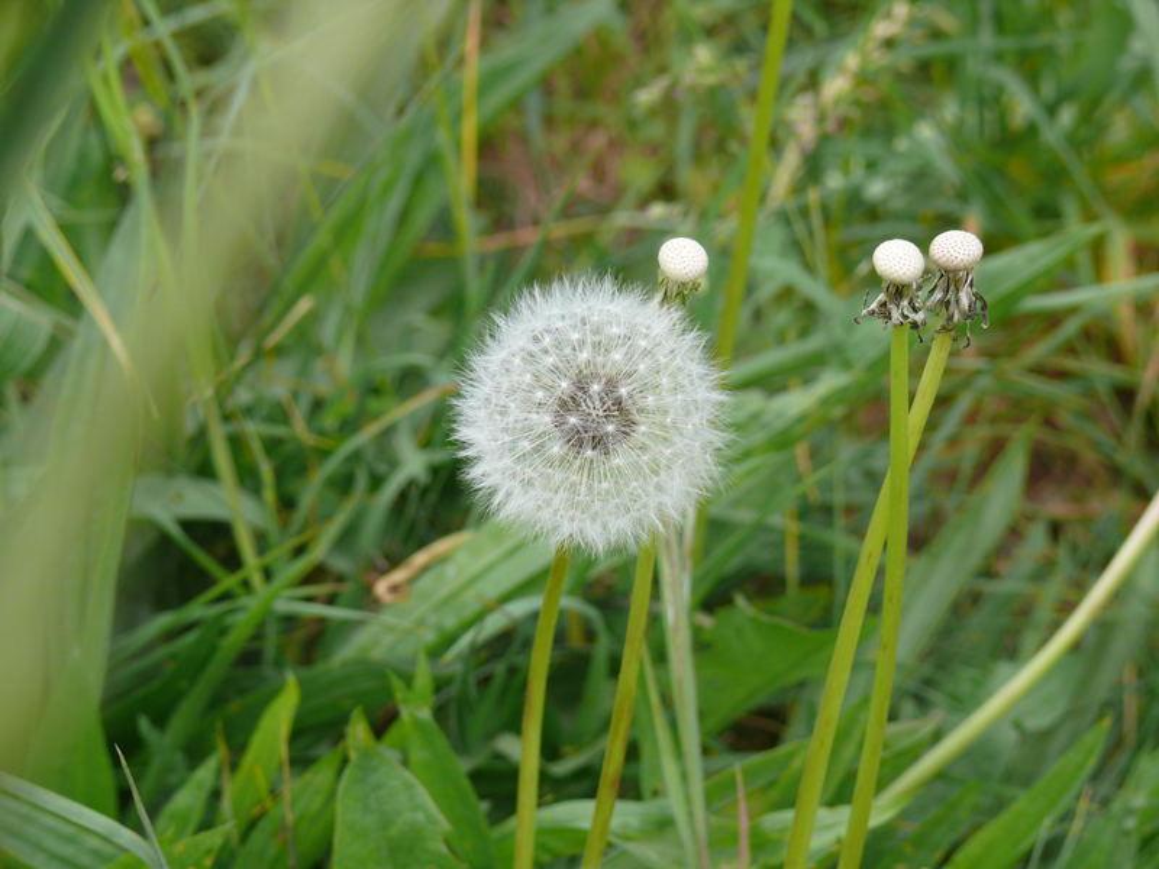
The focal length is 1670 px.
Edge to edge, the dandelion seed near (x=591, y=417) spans 4.1 cm.
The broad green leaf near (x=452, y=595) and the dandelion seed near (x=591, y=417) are 9.7 cm apart.
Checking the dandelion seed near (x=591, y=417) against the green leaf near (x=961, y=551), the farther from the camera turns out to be the green leaf.
